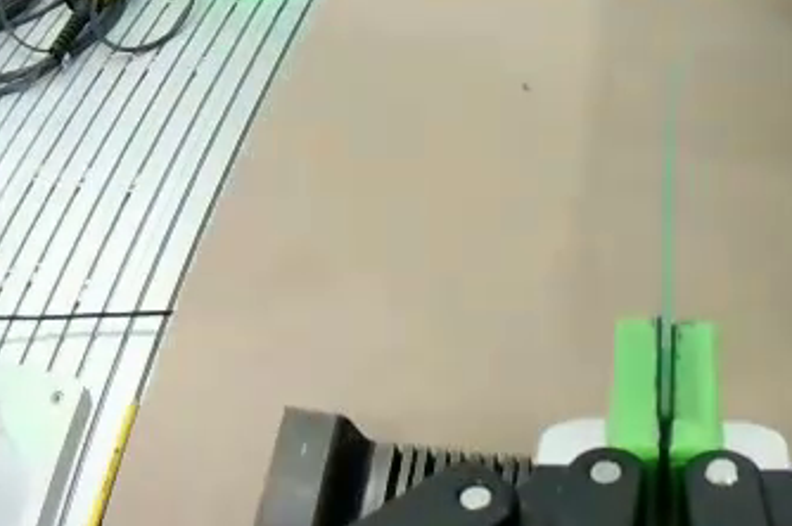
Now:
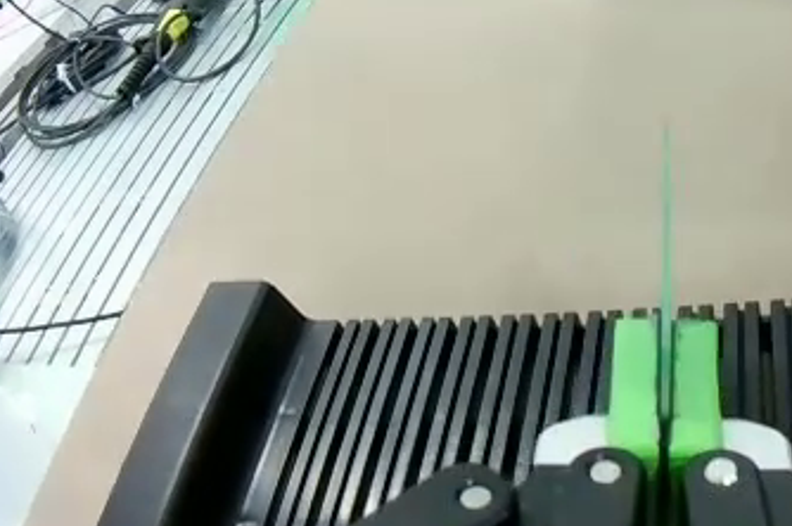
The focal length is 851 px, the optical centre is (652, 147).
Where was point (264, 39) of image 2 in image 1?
[198, 16]
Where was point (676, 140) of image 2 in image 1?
[657, 294]
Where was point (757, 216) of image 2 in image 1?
[724, 381]
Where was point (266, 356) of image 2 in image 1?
[344, 482]
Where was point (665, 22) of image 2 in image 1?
[642, 159]
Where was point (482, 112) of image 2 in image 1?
[483, 228]
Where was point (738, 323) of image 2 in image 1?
hidden
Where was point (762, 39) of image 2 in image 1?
[726, 197]
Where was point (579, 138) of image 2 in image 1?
[574, 276]
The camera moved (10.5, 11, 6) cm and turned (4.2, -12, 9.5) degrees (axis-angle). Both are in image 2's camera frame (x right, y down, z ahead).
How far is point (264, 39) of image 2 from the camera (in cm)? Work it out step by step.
In image 1: (198, 16)
Lens distortion: too large to triangulate
Estimated depth ≈ 87.0 cm
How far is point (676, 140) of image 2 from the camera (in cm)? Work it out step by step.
In image 1: (657, 294)
Lens distortion: small
With the camera's turn undone = (657, 294) rotated by (-4.2, 12, -9.5) degrees = (870, 346)
Disparity in y = 346 − 140 = 206 px
Pixels from centre = 346 − 147 = 199 px
Depth = (focal length × move down − pixels from centre × move ahead) ÷ disparity = (851 × 11 − 199 × 6) ÷ 206 = (9361 − 1194) ÷ 206 = 8167 ÷ 206 = 39.6 cm
